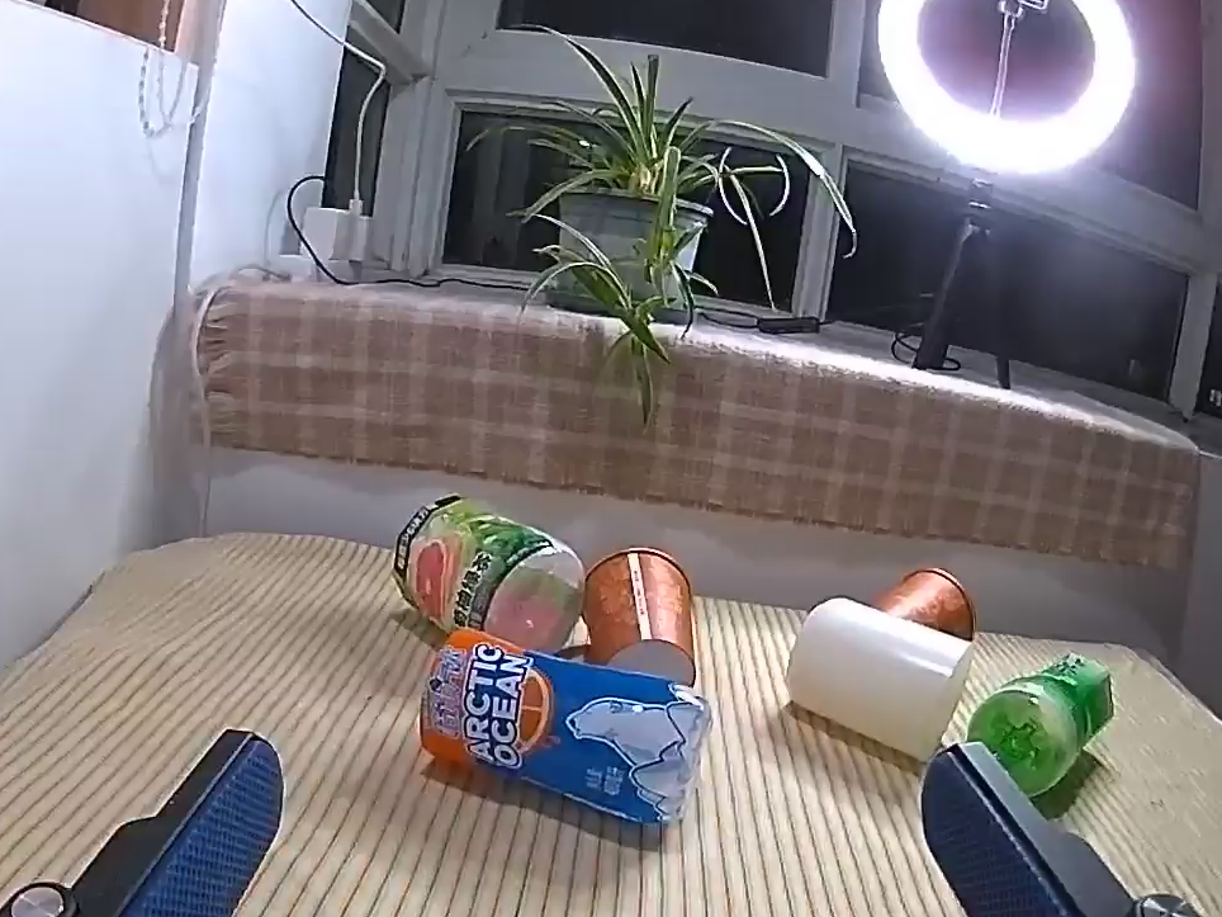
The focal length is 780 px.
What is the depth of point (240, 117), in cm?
57.9
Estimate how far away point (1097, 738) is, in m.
0.44
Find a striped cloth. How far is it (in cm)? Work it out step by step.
Position in the image: (412, 382)
Opposite edges: (687, 505), (710, 329)
Size in the image = √((710 − 687)² + (505 − 329)²) = 177 px
Physical size ≈ 13.8 cm
Depth = focal length × physical size / size in the image = 780 × 13.8 / 177 = 60.8 cm
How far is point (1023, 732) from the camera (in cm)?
36.4
